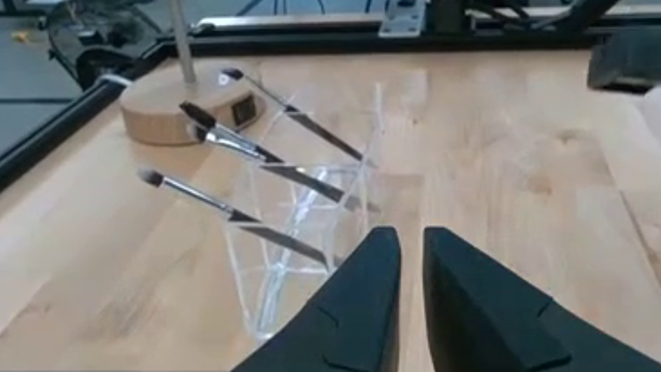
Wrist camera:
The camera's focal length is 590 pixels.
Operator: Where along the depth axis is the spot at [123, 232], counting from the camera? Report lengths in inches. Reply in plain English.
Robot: The spot at [123, 232] appears at a camera distance of 16.8 in.
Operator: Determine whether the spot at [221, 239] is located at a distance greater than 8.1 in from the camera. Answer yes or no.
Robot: Yes.
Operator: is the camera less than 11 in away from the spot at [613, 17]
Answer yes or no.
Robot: No.
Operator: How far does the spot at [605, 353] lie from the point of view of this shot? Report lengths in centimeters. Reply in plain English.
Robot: From where the picture was taken, the spot at [605, 353] is about 6.1 cm away.
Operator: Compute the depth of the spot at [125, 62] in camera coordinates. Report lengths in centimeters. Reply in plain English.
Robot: The depth of the spot at [125, 62] is 68.6 cm.
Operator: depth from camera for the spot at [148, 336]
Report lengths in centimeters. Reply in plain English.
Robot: The spot at [148, 336] is at a depth of 33.8 cm.
